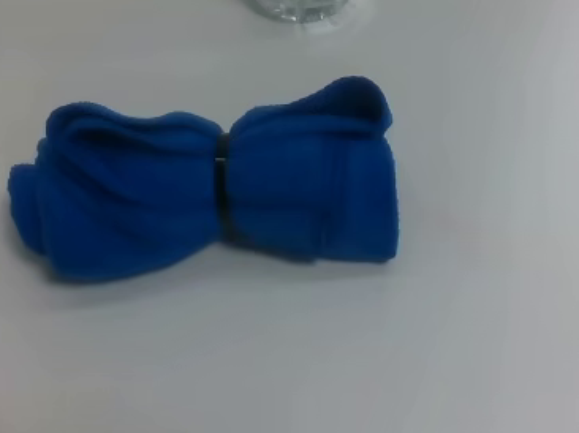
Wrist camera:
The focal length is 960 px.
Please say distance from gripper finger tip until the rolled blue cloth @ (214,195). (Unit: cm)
~28.6 cm
